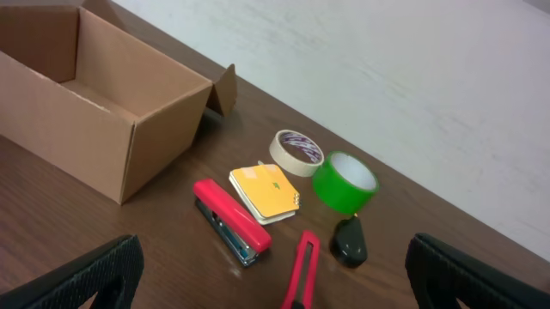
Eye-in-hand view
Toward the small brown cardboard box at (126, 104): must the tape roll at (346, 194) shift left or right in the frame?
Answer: left
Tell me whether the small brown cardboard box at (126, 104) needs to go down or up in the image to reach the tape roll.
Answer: down
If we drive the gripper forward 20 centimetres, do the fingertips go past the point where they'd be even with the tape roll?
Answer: No
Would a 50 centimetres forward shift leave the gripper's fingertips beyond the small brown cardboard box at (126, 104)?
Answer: Yes
